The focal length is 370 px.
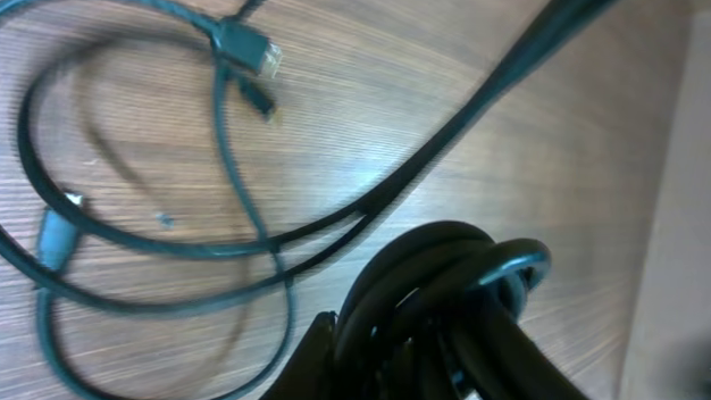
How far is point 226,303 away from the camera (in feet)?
0.73

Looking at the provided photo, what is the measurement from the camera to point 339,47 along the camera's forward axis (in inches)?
9.59

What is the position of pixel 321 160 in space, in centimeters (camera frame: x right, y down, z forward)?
(-2.2, -2.6, 24.9)

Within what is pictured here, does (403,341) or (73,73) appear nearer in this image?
(403,341)

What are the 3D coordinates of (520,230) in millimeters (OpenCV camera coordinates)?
(189, 34, 418)

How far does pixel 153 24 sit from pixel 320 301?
19.6 centimetres

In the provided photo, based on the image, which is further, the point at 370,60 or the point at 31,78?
the point at 370,60

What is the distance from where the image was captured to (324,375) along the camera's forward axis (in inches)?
2.63

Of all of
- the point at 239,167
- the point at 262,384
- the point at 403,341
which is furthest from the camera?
the point at 262,384

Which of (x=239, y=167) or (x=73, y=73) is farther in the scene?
(x=239, y=167)

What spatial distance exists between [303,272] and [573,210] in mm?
407

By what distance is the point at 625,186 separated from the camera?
1.958ft

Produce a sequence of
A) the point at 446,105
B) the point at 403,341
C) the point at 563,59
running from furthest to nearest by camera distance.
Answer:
the point at 563,59 > the point at 446,105 > the point at 403,341

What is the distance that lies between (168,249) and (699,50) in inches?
36.54

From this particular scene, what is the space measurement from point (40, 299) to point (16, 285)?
0.01 metres

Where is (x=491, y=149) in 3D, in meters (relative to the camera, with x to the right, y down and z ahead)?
(0.133, -0.050, 0.361)

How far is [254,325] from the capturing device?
23.7 cm

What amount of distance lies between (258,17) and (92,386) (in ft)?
0.71

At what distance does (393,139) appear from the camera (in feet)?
0.93

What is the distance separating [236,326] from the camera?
23.0 cm

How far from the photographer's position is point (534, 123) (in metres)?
0.40

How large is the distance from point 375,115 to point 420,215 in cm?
9.6

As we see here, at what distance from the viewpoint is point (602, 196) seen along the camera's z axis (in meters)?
0.55
